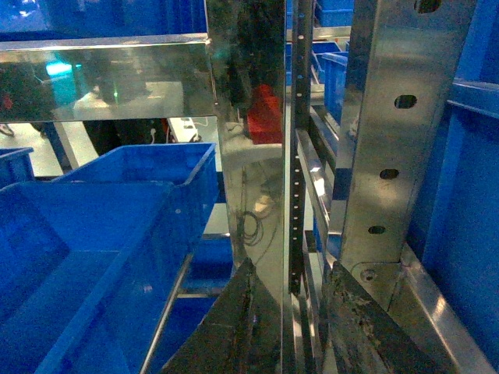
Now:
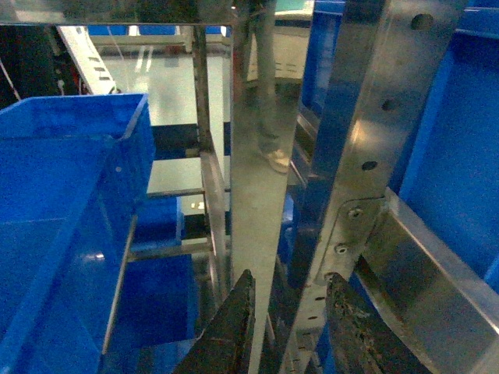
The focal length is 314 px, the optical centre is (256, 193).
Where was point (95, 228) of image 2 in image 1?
[146, 263]
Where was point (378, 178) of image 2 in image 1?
[389, 242]
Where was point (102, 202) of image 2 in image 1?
[156, 240]
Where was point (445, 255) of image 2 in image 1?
[457, 333]
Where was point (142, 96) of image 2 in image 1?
[211, 145]
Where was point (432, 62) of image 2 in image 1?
[425, 136]
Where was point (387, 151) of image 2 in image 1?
[394, 217]
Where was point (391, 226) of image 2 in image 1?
[407, 293]
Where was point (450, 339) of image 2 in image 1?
out of view
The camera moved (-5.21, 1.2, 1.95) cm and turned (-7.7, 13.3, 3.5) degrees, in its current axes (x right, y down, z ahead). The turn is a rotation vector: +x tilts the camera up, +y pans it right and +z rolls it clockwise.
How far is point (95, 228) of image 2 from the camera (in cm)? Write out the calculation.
Match in image 1: (146, 263)
Lens distortion: small
Corrected for the turn = (146, 263) rotated by (7.7, -13.3, -3.5) degrees = (63, 235)
Disparity in x = 63 − 95 = -32 px
Pixels from centre = 63 − 256 = -193 px
Depth = (focal length × move right − pixels from centre × move ahead) / disparity = (314 × (-5.21) − (-193) × 1.95) / (-32) = (-1635.94 − (-376.35)) / (-32) = -1259.59 / (-32) = 39.4 cm
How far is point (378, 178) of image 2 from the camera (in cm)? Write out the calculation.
Match in image 1: (389, 242)
Lens distortion: small
Corrected for the turn = (389, 242) rotated by (7.7, -13.3, -3.5) degrees = (310, 192)
Disparity in x = 310 − 378 = -68 px
Pixels from centre = 310 − 256 = 54 px
Depth = (focal length × move right − pixels from centre × move ahead) / disparity = (314 × (-5.21) − 54 × 1.95) / (-68) = (-1635.94 − 105.3) / (-68) = -1741.24 / (-68) = 25.6 cm
